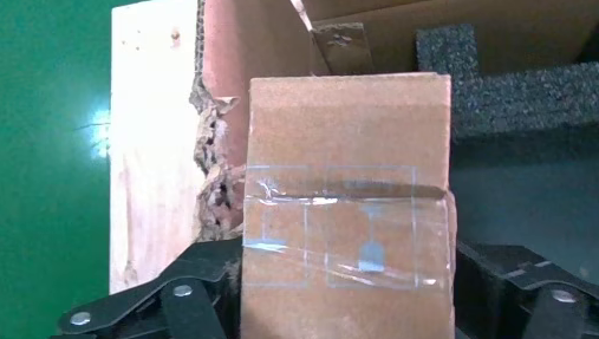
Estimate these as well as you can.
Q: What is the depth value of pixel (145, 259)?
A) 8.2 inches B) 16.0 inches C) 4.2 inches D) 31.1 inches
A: B) 16.0 inches
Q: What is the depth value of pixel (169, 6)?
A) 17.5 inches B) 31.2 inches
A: A) 17.5 inches
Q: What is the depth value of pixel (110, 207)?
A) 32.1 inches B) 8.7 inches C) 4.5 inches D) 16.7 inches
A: D) 16.7 inches
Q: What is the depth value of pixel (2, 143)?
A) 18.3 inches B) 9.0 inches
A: A) 18.3 inches
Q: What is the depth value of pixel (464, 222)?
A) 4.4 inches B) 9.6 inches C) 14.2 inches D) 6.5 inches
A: C) 14.2 inches
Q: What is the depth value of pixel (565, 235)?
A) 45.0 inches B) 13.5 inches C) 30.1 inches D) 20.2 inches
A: B) 13.5 inches
